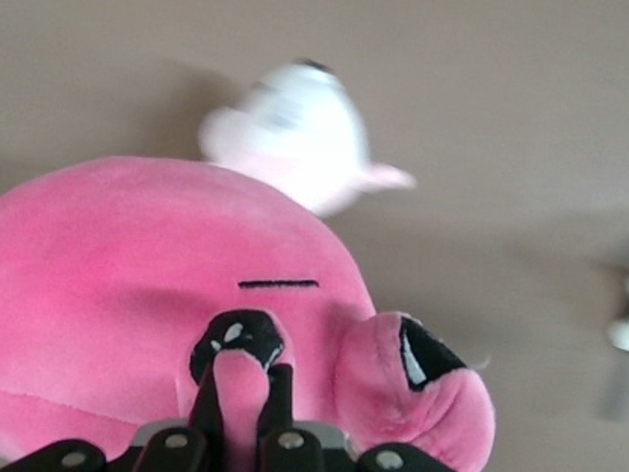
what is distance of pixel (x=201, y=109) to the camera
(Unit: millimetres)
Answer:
About 512 millimetres.
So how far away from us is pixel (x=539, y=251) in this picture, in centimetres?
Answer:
71.6 centimetres or so.
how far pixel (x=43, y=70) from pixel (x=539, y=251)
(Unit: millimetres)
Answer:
Just about 574 millimetres.
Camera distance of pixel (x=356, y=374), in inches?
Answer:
It's roughly 6.9 inches from the lens.
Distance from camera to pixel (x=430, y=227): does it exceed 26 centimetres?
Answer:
yes
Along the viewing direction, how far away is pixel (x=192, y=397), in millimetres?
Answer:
It's 150 millimetres away.
